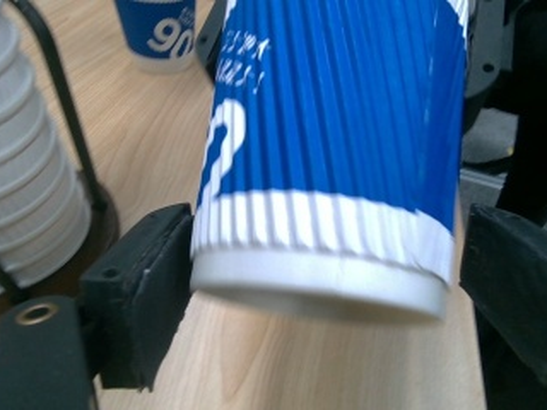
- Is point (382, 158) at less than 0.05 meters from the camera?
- no
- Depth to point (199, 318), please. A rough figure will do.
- 0.20 meters
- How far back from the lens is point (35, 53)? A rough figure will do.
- 0.35 meters
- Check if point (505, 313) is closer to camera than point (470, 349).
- yes
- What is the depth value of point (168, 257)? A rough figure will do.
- 0.08 meters
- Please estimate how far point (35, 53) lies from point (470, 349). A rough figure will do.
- 0.43 meters
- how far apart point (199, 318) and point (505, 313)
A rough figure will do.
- 0.16 meters
